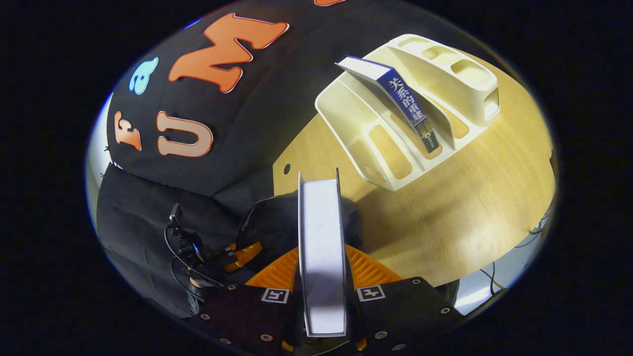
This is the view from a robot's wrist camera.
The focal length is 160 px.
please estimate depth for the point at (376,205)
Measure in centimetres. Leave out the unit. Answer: 35.4
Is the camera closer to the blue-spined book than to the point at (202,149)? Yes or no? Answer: yes
